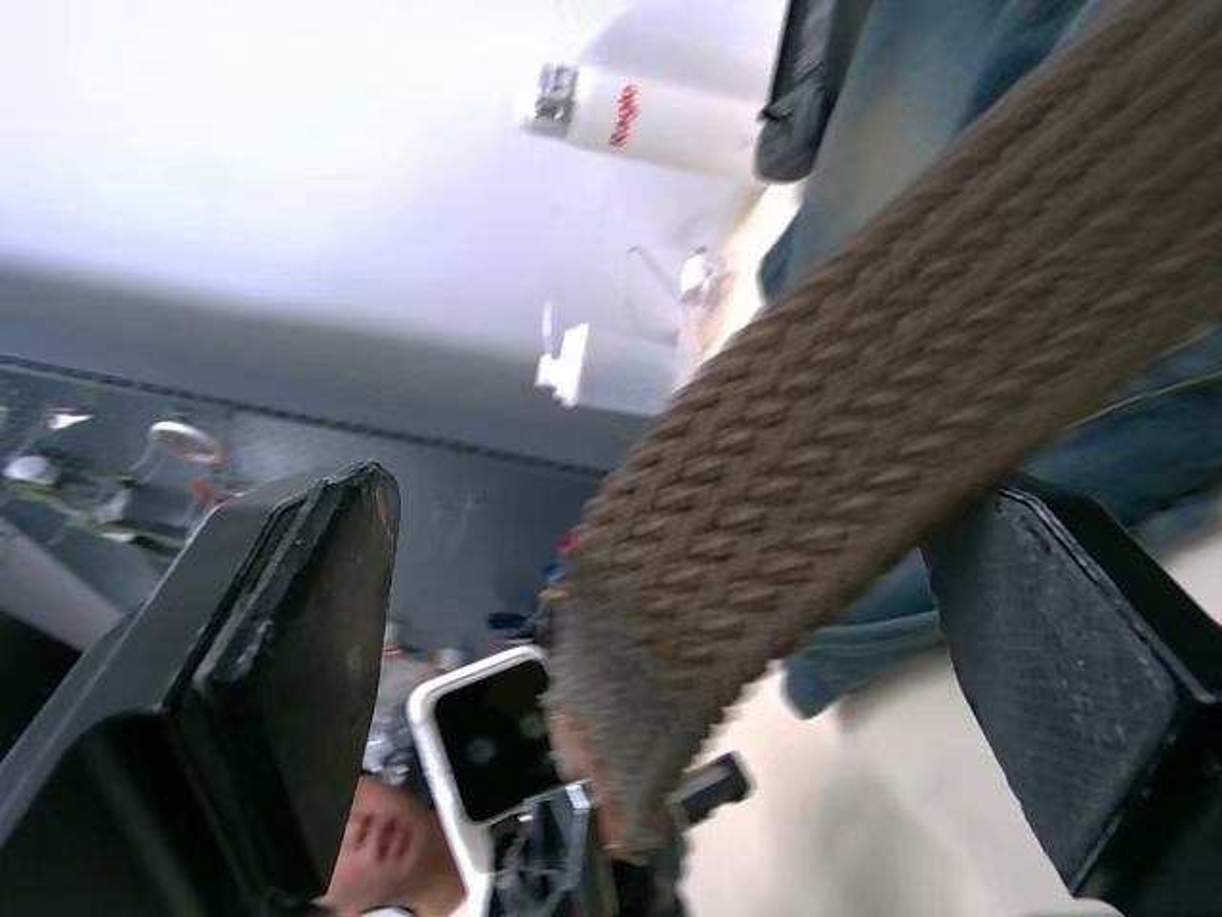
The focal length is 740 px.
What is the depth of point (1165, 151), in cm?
6.8
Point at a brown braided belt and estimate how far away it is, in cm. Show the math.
Location: (1051, 256)
Endpoints: (792, 290), (980, 490)
Span in pixels = √((980 − 792)² + (490 − 290)²) = 274 px
Real span ≈ 2.9 cm
Depth = focal length × real span ÷ span in pixels = 740 × 2.9 ÷ 274 = 7.8 cm
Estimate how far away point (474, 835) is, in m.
0.22
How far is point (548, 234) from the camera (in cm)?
81.5
